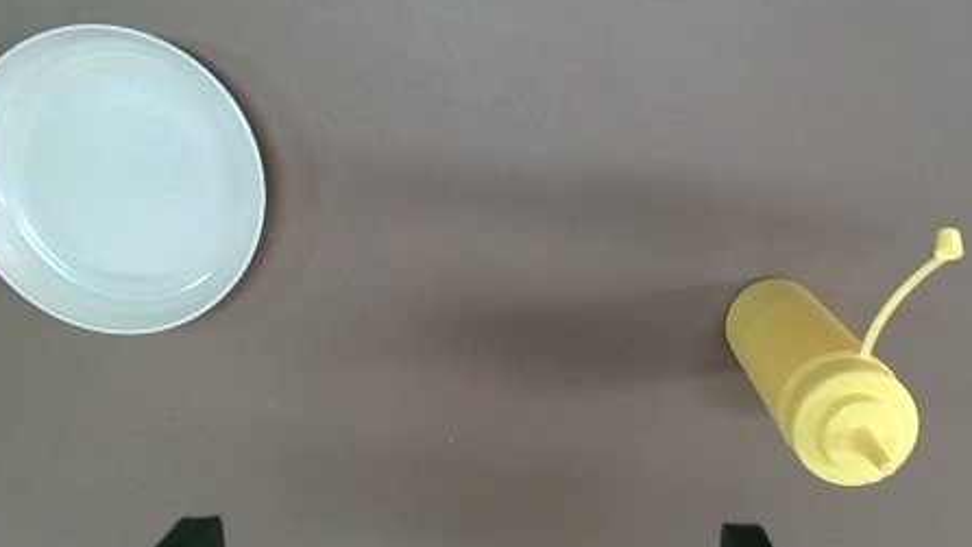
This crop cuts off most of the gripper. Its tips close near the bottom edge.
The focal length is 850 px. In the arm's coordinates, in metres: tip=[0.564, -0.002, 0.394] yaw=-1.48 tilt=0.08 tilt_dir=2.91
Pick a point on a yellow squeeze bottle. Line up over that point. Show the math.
Yellow squeeze bottle: at (842, 408)
Spot straight below the gripper: (528, 209)
Offset right in the image ≈ 0.127 m
Offset up in the image ≈ -0.040 m
Image right, in the arm's axes = (cos(yaw), sin(yaw)) = (cos(-1.48), sin(-1.48)) = (0.091, -0.996)
Image up, in the arm's axes = (-sin(yaw), cos(yaw)) = (0.996, 0.091)
Move = offset right × image right + offset up × image up = 0.127 × (0.091, -0.996) + (-0.040) × (0.996, 0.091) = (-0.028, -0.130) m
Target = tip + move = (0.564, -0.002) + (-0.028, -0.130) = (0.536, -0.132) m
Length of the move = √((-0.028)² + (-0.130)²) = 0.133 m
Lined up to begin with (within 0.02 m)? 0.133 ≥ 0.02, so no
